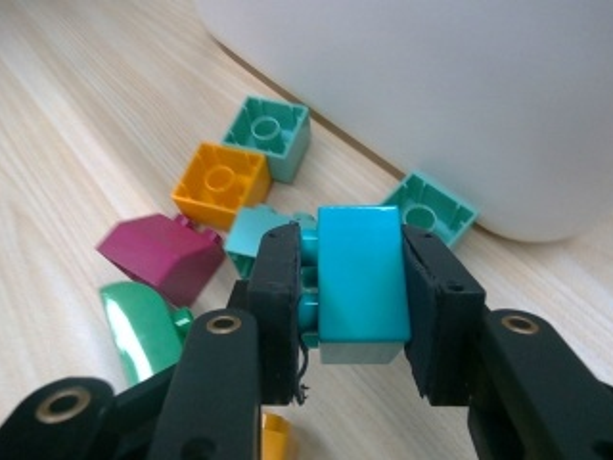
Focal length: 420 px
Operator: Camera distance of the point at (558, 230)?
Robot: Maybe 0.15 m.
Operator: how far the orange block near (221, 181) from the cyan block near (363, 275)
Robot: That's roughly 0.11 m.
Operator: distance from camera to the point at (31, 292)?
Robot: The camera is 0.18 m from the point at (31, 292).
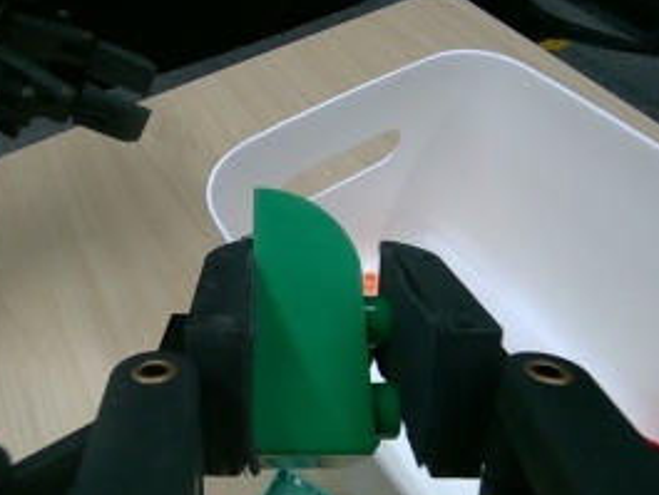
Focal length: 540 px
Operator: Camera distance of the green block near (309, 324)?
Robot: Maybe 0.09 m.
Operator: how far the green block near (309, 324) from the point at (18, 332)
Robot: That's roughly 0.33 m.
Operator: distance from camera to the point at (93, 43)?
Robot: The camera is 0.32 m from the point at (93, 43).
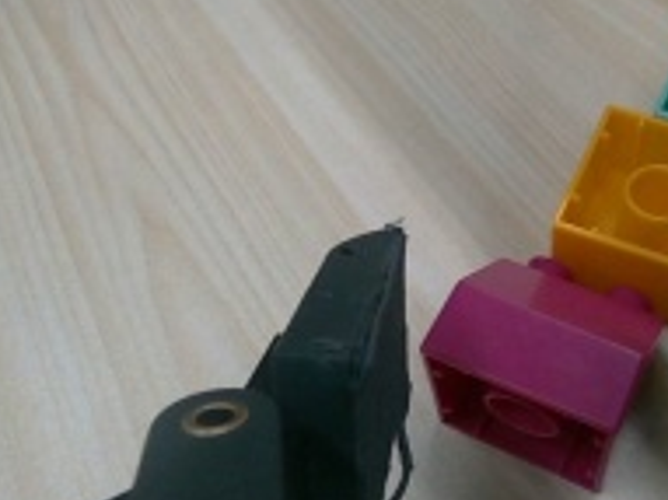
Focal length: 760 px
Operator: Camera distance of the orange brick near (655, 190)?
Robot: Maybe 0.13 m.
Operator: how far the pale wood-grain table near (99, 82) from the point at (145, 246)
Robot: That's roughly 0.06 m.
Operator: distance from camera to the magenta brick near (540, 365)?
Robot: The camera is 0.11 m from the magenta brick near (540, 365).
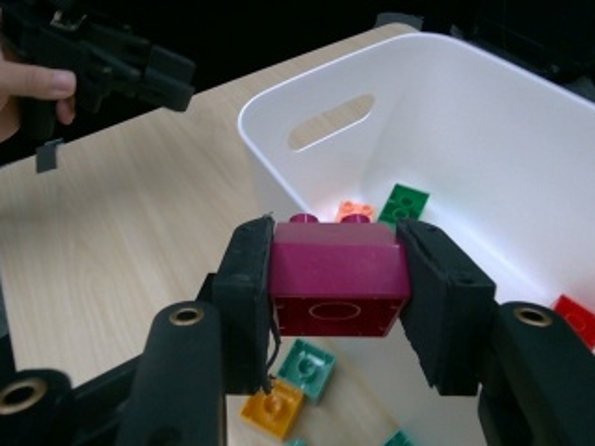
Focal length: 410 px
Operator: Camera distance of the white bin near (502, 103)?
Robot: Maybe 0.28 m.
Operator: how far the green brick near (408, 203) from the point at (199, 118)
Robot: That's roughly 0.27 m.
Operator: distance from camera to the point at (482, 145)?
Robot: The camera is 0.31 m from the point at (482, 145).
